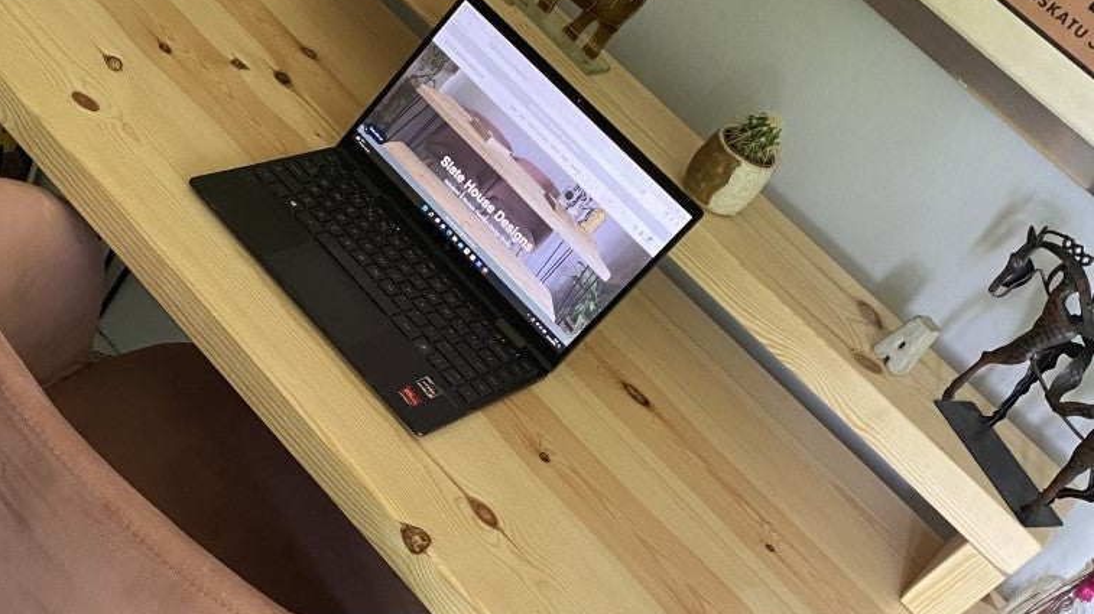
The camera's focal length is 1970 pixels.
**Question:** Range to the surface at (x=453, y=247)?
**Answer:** roughly 5.2 feet

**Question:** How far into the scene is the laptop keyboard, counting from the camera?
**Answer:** roughly 5.1 feet

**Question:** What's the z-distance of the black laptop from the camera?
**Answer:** roughly 5.2 feet

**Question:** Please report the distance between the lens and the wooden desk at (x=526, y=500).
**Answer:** roughly 4.8 feet

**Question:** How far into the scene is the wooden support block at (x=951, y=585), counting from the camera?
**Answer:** roughly 5.2 feet

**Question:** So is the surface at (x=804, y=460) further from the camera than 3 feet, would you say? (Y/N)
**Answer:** Y

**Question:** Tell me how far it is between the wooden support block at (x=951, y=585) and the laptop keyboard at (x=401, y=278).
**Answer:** roughly 1.6 feet

